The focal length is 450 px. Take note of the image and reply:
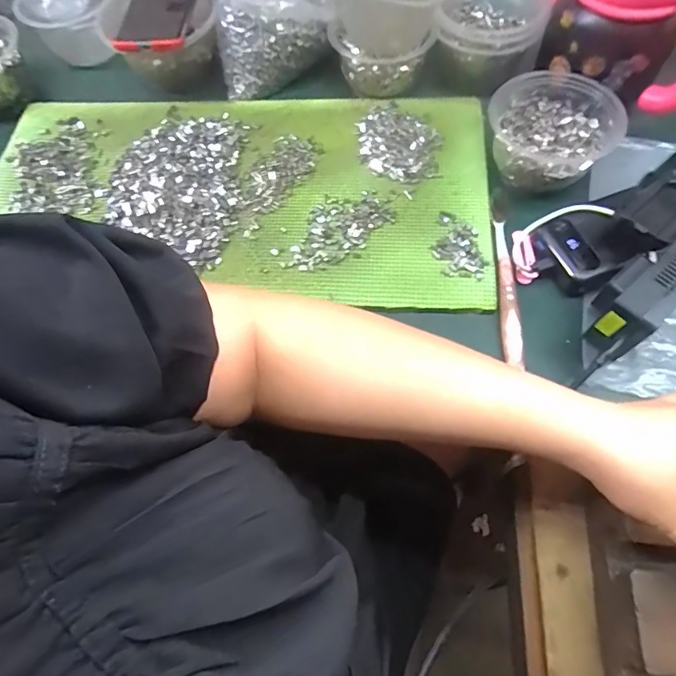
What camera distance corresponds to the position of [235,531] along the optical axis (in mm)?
191

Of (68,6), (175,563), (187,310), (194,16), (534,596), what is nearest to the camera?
(175,563)

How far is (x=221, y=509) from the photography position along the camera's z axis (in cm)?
19.4

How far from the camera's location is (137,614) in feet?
0.512

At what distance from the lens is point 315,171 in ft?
1.527

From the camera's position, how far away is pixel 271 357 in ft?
0.794

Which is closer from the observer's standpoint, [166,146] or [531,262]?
[531,262]

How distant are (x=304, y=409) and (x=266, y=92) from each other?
436mm

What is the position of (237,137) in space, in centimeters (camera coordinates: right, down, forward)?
(-10.9, -21.8, 49.0)

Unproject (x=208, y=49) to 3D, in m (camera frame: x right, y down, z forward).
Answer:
(-0.153, -0.341, 0.535)

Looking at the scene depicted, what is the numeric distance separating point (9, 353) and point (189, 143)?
37.1 centimetres

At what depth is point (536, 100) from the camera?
443mm

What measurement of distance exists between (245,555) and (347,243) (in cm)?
29.7

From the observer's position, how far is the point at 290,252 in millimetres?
418

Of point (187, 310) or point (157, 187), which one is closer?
point (187, 310)

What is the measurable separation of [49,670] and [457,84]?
606 mm

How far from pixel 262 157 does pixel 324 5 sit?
19.5 cm

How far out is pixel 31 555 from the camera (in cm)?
14.3

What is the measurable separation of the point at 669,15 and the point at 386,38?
0.825ft

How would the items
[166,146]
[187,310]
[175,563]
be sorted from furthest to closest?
1. [166,146]
2. [187,310]
3. [175,563]

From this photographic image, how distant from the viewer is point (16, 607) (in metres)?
0.136

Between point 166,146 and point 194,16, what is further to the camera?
point 194,16

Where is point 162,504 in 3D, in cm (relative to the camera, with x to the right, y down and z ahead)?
(-7.1, 6.7, 18.0)
